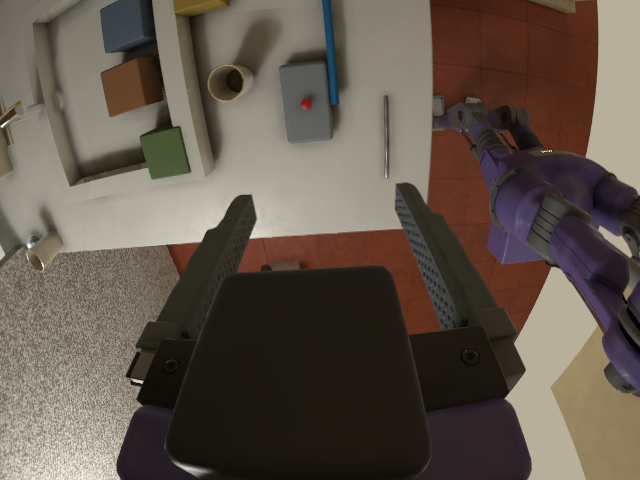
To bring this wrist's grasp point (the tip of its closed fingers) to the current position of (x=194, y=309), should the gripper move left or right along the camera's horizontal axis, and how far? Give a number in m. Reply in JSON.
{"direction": "left", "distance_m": 0.044}

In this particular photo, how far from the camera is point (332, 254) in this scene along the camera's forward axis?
69.00 inches

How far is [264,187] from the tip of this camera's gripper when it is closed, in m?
0.425

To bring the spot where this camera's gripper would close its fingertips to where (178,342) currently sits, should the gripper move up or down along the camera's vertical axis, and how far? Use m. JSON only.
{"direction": "down", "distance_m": 0.048}

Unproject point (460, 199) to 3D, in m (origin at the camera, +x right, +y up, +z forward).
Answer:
(0.793, 0.229, 1.537)

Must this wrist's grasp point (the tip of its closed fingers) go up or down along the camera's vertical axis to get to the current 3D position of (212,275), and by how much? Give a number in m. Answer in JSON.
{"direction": "down", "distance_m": 0.035}

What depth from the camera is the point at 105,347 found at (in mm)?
1025

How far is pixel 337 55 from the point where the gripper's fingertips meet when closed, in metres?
0.392

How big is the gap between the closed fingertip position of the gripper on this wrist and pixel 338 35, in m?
0.402

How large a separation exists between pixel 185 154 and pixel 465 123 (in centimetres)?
89.8

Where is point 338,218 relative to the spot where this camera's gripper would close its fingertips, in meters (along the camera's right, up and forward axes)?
(0.035, 0.022, 0.438)

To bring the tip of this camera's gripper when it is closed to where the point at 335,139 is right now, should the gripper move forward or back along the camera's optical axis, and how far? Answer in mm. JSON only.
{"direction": "forward", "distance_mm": 348}

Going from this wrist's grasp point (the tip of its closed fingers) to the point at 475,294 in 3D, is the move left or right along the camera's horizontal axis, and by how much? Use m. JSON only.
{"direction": "right", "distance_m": 0.046}

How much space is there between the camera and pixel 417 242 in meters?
0.123

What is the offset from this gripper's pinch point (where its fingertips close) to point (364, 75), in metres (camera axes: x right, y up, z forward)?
(0.074, 0.259, 0.283)

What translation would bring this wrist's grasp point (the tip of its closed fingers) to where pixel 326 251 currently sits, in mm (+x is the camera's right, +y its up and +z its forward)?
(36, -90, 1574)

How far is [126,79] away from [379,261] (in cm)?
161.3

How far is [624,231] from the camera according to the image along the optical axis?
0.473 m

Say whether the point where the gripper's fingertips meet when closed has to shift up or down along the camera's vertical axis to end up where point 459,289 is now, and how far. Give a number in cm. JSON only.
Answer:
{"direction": "down", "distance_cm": 3.8}

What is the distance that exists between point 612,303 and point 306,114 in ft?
1.739
